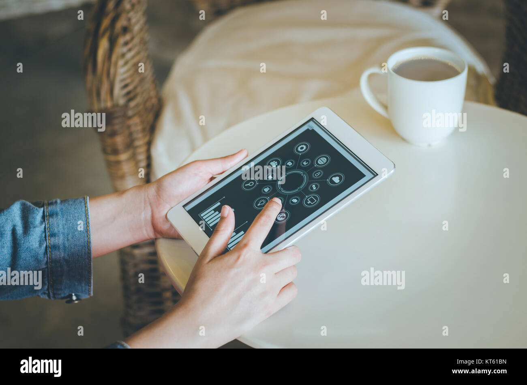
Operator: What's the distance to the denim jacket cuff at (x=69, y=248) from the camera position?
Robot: 75.4 centimetres
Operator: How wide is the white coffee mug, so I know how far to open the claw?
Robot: 11.8 centimetres
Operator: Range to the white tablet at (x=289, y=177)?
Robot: 72.3 centimetres
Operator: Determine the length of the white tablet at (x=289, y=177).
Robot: 21.5 centimetres
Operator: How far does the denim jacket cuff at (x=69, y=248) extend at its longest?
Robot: 10.0 centimetres
